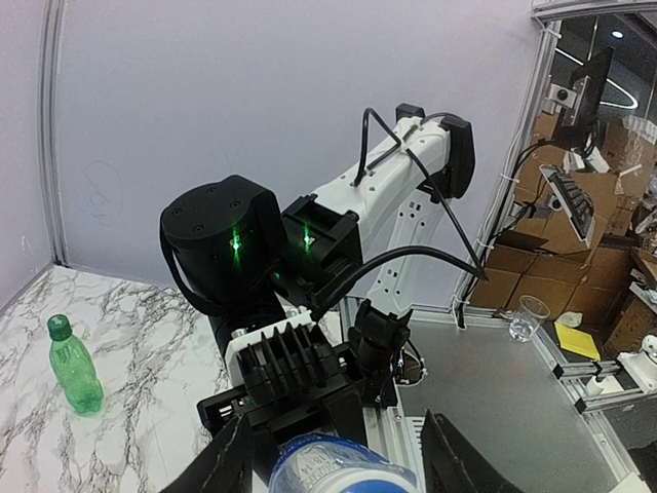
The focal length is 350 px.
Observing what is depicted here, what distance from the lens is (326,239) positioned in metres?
0.269

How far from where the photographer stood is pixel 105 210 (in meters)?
0.670

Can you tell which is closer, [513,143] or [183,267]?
[183,267]

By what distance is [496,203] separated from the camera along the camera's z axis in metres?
0.687

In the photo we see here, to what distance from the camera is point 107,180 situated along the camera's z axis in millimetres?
639

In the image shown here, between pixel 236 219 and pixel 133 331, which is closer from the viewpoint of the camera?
pixel 236 219

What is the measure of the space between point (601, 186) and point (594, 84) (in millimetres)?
2041

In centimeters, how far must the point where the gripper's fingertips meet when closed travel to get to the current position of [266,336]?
5.2

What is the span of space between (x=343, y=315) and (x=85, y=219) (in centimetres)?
64.9

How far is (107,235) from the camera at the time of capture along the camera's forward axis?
0.699 meters

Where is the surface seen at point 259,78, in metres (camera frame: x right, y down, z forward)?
(-0.139, -0.320, 0.571)

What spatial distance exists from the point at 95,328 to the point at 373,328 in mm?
504

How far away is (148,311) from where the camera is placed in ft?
1.997

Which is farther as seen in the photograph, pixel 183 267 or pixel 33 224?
pixel 33 224

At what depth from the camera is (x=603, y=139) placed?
2.000 metres

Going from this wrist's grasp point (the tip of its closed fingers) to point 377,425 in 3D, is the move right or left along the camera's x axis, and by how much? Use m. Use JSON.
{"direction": "right", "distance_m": 0.065}

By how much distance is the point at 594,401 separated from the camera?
568 mm

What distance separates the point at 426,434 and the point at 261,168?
0.625 metres

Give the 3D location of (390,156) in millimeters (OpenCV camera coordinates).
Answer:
(55, -95, 330)

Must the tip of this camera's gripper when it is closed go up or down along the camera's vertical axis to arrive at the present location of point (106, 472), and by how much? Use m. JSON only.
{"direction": "down", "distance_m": 0.229}

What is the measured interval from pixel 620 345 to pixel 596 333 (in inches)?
13.50

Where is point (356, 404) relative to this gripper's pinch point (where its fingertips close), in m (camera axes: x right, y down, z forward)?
(0.011, 0.028, 0.081)

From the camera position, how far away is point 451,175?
410mm

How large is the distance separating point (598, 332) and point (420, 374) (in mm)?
2811

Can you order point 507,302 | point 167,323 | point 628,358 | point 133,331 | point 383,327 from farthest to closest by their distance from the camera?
point 507,302, point 628,358, point 167,323, point 133,331, point 383,327

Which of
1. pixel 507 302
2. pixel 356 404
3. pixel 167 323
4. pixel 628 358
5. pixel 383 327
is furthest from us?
pixel 507 302

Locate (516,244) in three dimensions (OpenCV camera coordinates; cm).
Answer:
(116.7, -5.3, 202.2)
